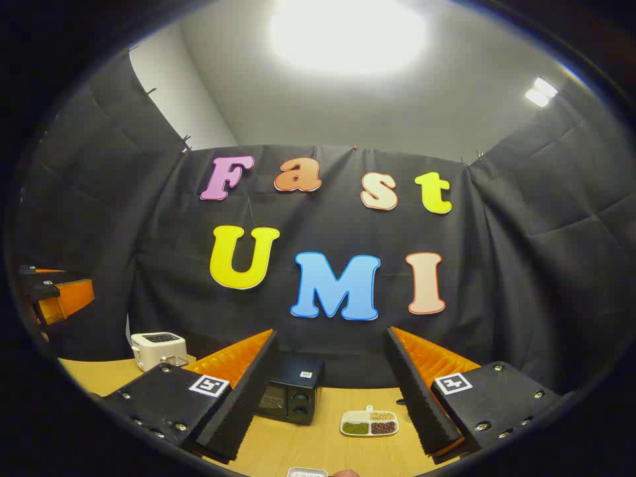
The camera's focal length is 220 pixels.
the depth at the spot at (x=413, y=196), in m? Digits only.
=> 0.944
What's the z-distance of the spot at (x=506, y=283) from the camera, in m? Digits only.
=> 0.612
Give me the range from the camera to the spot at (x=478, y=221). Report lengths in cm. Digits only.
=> 81.7
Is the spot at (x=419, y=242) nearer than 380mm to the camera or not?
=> No.
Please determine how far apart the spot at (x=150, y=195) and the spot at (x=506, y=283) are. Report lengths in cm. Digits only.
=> 181.1
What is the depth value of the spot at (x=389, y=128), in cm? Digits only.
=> 210.6
